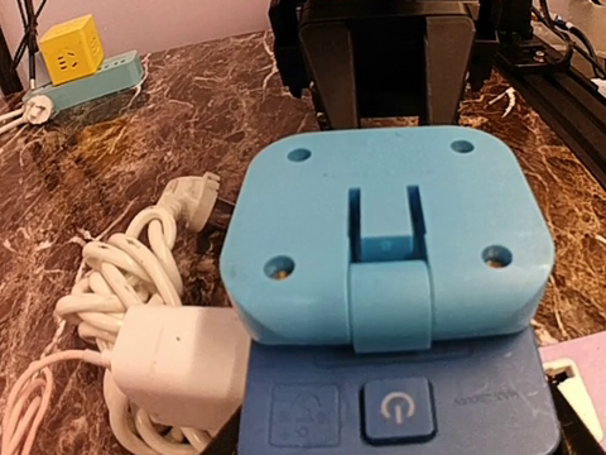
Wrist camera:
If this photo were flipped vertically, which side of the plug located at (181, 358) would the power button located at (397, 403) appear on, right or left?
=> Right
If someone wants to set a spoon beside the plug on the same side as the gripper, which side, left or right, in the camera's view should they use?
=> Right
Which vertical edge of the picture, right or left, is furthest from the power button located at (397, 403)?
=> Left
